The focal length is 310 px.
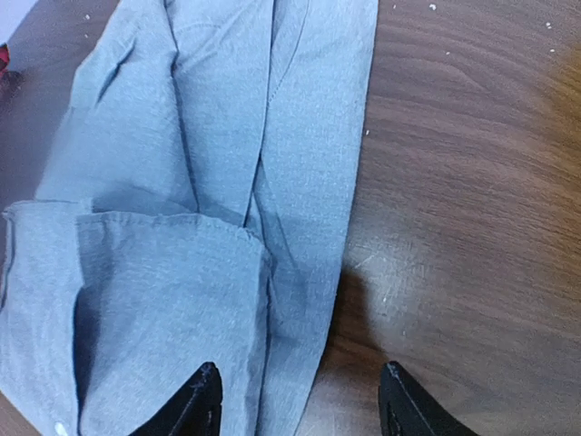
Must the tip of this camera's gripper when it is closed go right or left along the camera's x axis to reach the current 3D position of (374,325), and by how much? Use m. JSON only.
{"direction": "right", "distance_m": 0.038}

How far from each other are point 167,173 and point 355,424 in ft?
0.57

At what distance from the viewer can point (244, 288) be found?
5.85 inches

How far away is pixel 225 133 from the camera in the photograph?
0.18m

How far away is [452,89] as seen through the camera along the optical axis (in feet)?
0.55

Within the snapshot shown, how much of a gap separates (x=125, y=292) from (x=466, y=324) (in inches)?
7.18

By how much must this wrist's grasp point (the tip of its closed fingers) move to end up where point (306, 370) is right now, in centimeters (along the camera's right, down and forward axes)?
(0.4, 2.3, 5.0)

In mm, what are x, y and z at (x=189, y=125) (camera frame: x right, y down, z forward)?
(-69, -59, 188)

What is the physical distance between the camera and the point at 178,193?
165 millimetres

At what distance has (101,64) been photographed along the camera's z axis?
0.738ft

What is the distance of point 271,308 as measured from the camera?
0.494 ft

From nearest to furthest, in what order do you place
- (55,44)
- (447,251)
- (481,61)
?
1. (447,251)
2. (481,61)
3. (55,44)

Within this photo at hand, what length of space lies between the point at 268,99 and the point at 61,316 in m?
0.18

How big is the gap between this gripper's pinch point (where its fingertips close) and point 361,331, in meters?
0.06

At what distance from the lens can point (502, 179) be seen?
0.15 m

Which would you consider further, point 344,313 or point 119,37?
point 119,37

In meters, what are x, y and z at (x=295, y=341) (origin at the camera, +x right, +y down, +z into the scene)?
(0.000, 0.063, 0.146)

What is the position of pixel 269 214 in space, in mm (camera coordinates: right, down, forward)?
(-14, -1, 165)

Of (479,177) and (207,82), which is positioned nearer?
(479,177)

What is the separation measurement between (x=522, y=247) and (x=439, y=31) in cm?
16.0

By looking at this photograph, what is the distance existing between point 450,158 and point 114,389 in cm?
22.8

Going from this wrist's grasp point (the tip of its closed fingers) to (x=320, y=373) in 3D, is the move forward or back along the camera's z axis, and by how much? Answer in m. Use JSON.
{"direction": "forward", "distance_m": 0.052}

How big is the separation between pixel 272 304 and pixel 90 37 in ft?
1.19

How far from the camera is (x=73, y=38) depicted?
0.913 feet

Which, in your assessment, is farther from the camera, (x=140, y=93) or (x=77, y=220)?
(x=140, y=93)

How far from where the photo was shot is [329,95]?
0.18 metres

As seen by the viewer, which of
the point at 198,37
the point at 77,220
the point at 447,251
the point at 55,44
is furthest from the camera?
the point at 55,44
